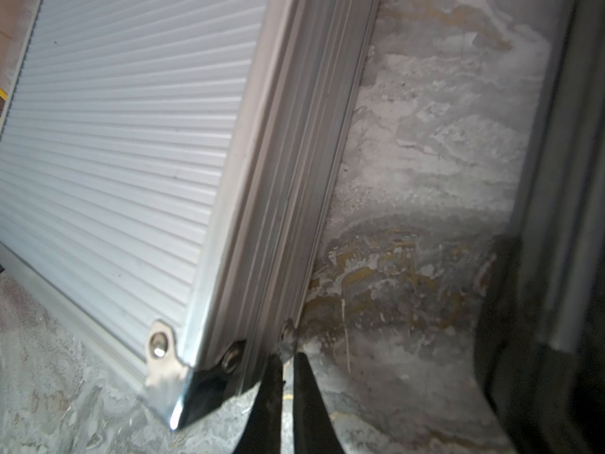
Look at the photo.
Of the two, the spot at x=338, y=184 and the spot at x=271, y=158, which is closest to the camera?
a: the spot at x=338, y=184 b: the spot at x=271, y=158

b: the spot at x=271, y=158

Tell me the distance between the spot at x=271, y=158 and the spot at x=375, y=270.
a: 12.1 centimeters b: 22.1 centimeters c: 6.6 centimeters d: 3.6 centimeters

c: 6.6 centimeters

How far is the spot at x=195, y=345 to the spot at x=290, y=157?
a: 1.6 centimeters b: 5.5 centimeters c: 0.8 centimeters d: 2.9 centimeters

b: 5.5 centimeters

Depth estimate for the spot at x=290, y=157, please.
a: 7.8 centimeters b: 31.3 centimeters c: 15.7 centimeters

a: 7.8 centimeters

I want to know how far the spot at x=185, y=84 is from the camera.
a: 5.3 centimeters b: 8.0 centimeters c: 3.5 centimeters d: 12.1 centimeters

b: 8.0 centimeters

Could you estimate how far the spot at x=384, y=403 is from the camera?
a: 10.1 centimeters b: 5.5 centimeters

a: 10.1 centimeters

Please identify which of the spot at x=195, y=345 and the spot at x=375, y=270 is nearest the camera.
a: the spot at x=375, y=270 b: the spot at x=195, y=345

b: the spot at x=195, y=345

